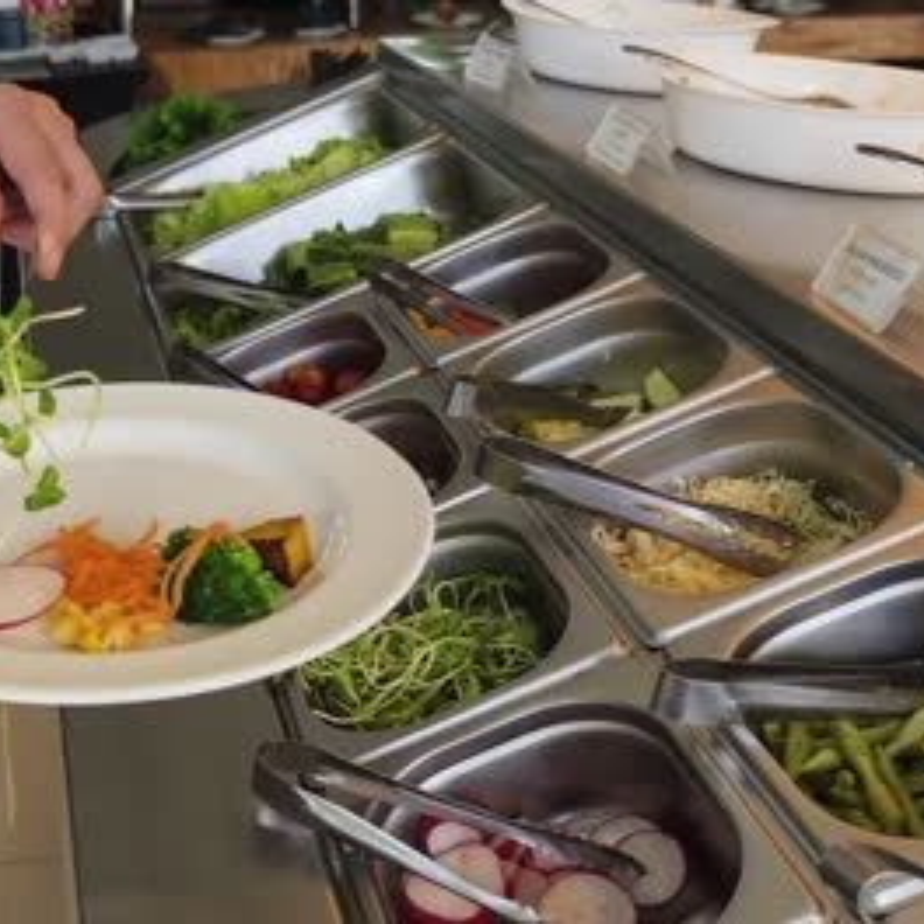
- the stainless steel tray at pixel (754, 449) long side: 180mm
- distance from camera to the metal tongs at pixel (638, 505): 1090mm
